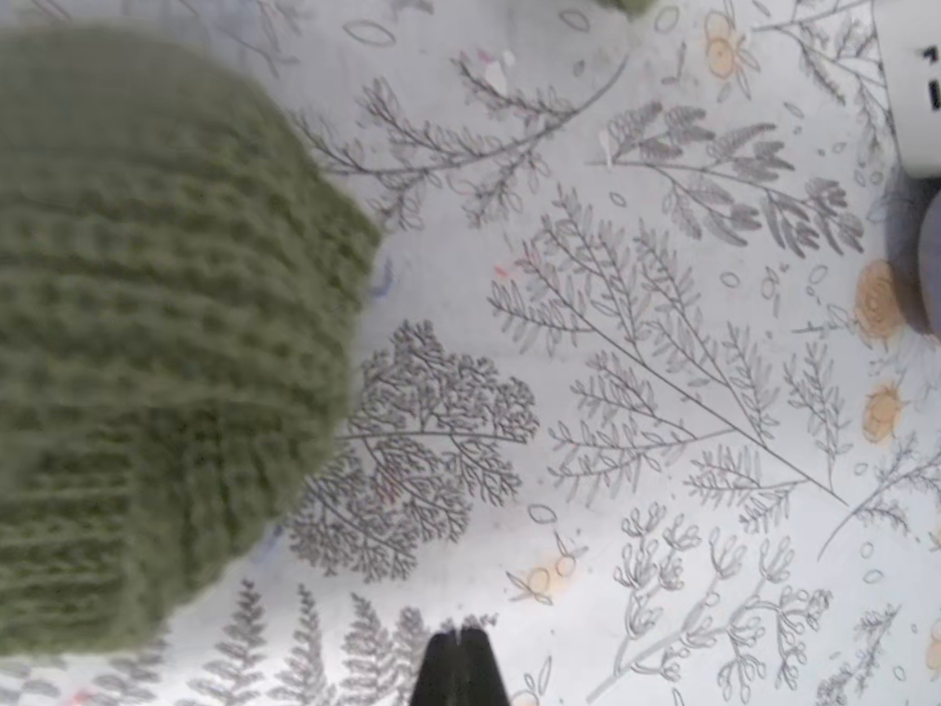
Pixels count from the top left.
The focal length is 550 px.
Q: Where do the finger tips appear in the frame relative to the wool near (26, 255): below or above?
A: below
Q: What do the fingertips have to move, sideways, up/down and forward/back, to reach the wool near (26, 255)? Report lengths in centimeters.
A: left 5.7, up 6.6, forward 0.6
